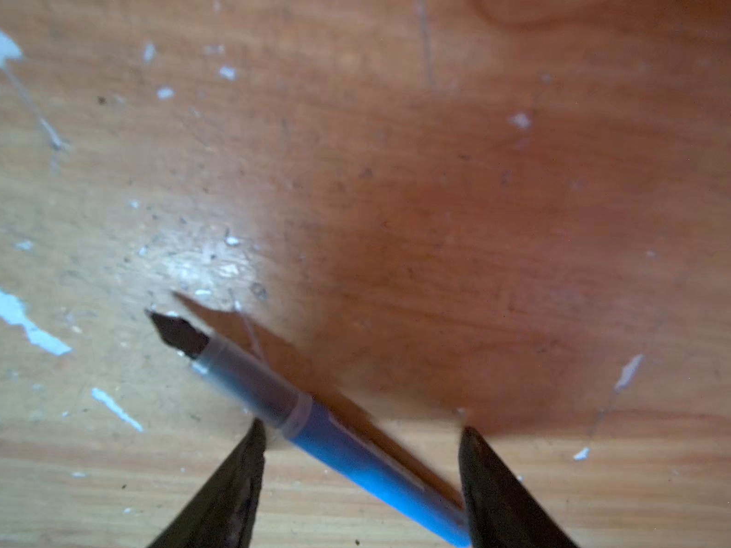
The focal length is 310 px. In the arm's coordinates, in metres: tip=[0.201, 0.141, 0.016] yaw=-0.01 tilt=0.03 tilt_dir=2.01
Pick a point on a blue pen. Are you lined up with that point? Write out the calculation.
Blue pen: at (284, 406)
Spot straight below the gripper: (358, 445)
Error right in the image ≈ -0.020 m
Error up in the image ≈ 0.018 m
Image right, in the arm's axes = (cos(yaw), sin(yaw)) = (cos(-0.01), sin(-0.01)) = (1.000, -0.010)
Image up, in the arm's axes = (-sin(yaw), cos(yaw)) = (0.010, 1.000)
Move = error right * image right + error up * image up = -0.020 * (1.000, -0.010) + 0.018 * (0.010, 1.000) = (-0.020, 0.018) m
New position = tip + move = (0.201, 0.141) + (-0.020, 0.018) = (0.181, 0.159) m
Length of the move = sqrt((-0.020)^2 + 0.018^2) = 0.027 m
Lined up (within 0.02 m)? 0.027 >= 0.02, so no
